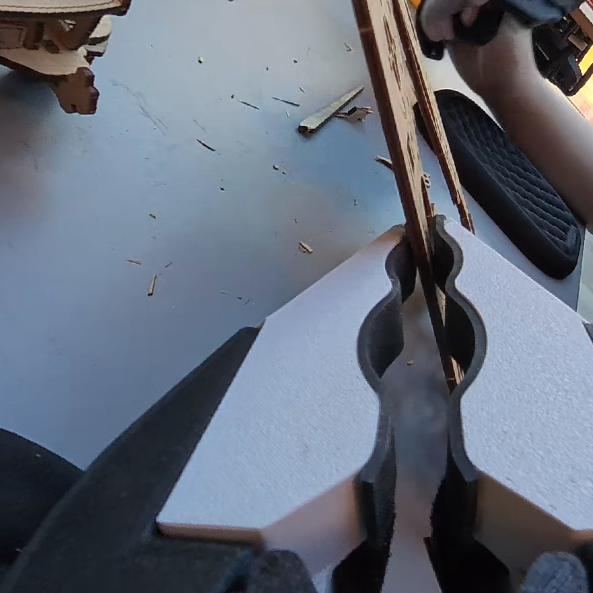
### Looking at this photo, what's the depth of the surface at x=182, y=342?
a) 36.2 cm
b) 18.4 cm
b

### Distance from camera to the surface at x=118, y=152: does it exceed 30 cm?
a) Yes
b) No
b

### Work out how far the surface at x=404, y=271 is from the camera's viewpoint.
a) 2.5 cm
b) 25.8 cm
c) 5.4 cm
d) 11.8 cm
d

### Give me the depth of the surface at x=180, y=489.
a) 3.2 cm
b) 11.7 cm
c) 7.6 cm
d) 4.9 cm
c

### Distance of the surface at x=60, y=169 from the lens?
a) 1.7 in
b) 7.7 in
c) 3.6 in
b

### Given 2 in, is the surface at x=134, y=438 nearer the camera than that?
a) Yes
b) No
b

